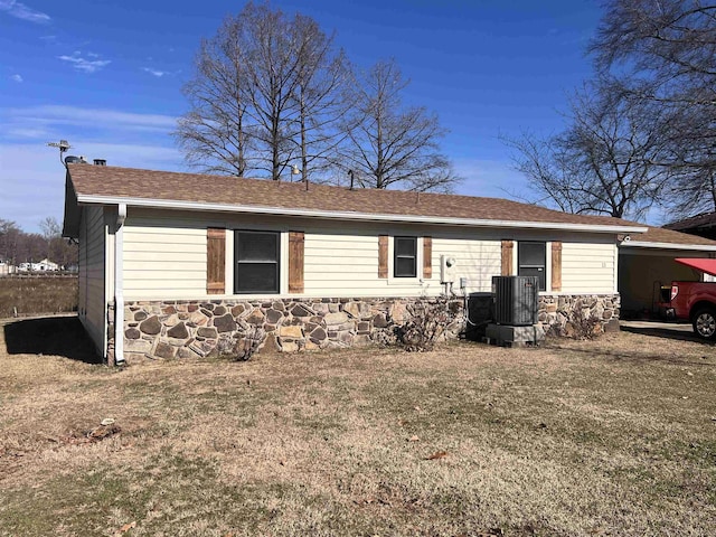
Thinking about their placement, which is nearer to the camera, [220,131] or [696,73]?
[696,73]

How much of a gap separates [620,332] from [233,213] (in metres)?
9.66

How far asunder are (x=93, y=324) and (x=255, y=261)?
12.7 ft

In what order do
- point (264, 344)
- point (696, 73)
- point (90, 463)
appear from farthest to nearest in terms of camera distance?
point (696, 73), point (264, 344), point (90, 463)

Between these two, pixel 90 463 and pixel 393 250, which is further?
pixel 393 250

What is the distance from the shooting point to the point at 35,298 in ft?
66.5

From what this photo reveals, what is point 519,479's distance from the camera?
12.6 ft

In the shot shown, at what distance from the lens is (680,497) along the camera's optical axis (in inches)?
140

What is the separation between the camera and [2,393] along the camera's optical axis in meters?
6.43

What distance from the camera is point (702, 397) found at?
21.0 ft

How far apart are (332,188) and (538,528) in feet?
33.1

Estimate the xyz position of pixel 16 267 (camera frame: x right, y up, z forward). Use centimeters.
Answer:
(-4924, 8, 7544)

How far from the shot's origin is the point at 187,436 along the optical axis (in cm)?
479

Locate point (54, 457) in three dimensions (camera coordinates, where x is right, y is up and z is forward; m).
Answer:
(-2.47, -1.53, 4.26)

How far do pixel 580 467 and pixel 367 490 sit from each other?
173cm

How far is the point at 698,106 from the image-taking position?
15188 mm

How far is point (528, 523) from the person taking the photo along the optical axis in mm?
3201

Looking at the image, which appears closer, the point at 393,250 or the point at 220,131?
the point at 393,250

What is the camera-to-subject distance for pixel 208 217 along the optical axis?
8852mm

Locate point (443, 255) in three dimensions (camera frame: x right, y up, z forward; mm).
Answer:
(1789, 269, 10945)

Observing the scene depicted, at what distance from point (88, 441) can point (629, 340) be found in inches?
425

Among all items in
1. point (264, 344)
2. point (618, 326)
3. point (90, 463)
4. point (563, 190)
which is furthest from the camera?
point (563, 190)

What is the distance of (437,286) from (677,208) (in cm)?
1591
